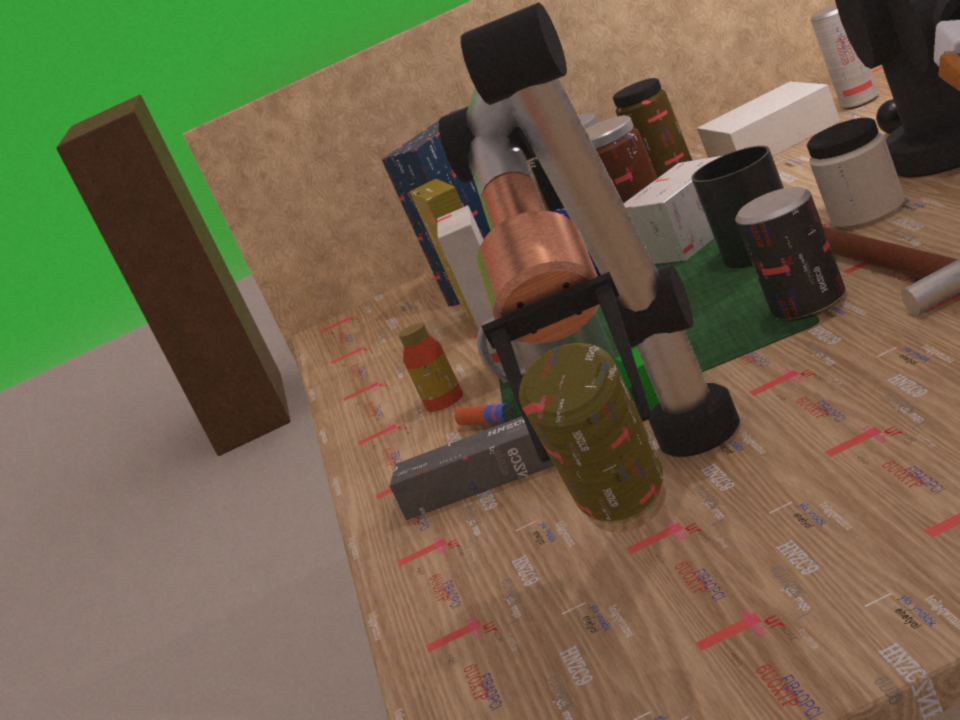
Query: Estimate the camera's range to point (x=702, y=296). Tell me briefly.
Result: Maybe 1.63 m.
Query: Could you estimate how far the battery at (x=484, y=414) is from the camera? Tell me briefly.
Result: 1.54 m, roughly.
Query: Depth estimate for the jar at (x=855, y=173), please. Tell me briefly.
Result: 1.60 m from the camera.
